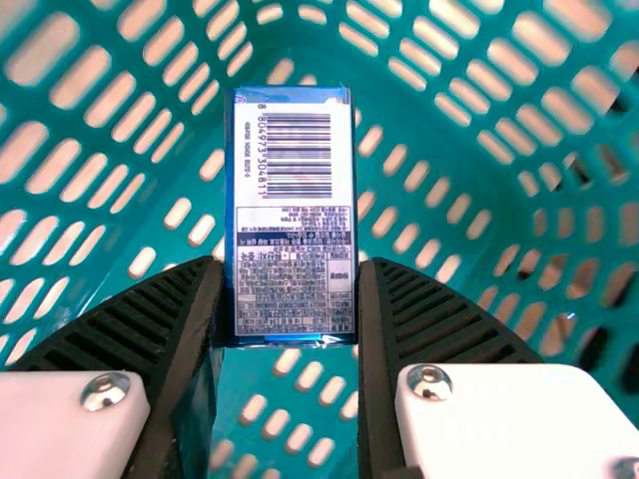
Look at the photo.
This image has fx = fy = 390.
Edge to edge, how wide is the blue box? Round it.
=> My estimate is 4 cm.
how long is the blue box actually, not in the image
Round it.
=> Approximately 8 cm.
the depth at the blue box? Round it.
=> Its depth is about 12 cm.
